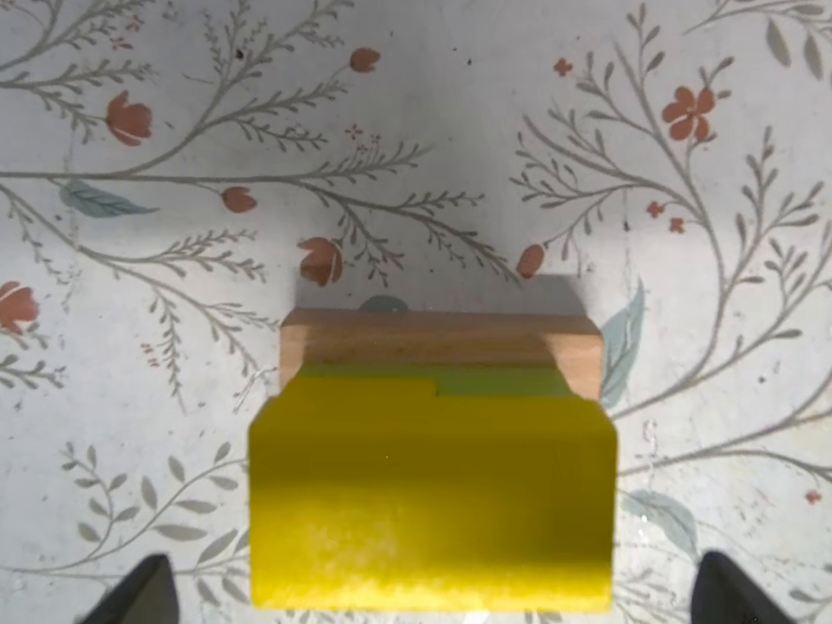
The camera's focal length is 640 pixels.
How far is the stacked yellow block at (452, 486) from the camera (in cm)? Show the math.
Physical size ≈ 5.8 cm
Endpoints: (250, 484), (614, 489)
Size in pixels = √((614 - 250)² + (489 - 484)²) = 364 px
Depth = focal length × physical size / size in pixels = 640 × 5.8 / 364 = 10.2 cm
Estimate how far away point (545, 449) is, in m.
0.10
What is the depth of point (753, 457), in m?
0.17
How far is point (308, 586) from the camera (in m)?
0.10
